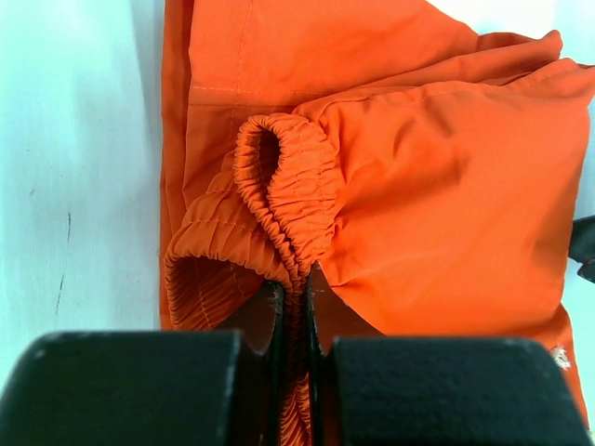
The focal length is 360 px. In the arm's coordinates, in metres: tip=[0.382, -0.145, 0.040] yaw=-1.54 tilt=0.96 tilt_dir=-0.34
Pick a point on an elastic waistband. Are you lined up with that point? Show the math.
Elastic waistband: at (284, 186)
Spot straight below the gripper: (261, 259)
Offset right in the picture ≈ -0.014 m (as if seen from straight overhead; perspective puts the point's pixel right of the landing spot)
Offset up in the picture ≈ 0.031 m
Picture right, in the arm's axes = (cos(yaw), sin(yaw)) = (cos(-1.54), sin(-1.54)) = (0.031, -1.000)
Picture up, in the arm's axes = (-sin(yaw), cos(yaw)) = (1.000, 0.031)
Move = offset right * picture right + offset up * picture up = -0.014 * (0.031, -1.000) + 0.031 * (1.000, 0.031) = (0.031, 0.015) m
New position = tip + move = (0.382, -0.145) + (0.031, 0.015) = (0.413, -0.130) m
Distance to move = sqrt(0.031^2 + 0.015^2) = 0.034 m
Lined up (within 0.02 m)? 0.034 >= 0.02, so no
